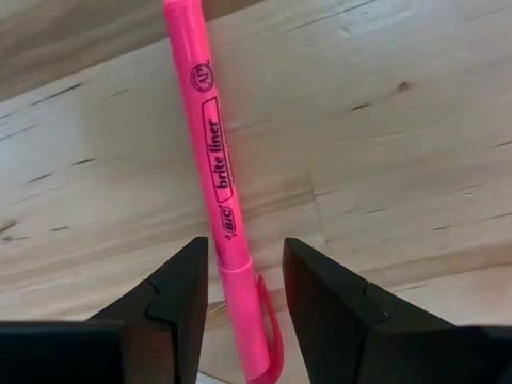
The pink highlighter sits 3.7 cm from the gripper's fingertips.
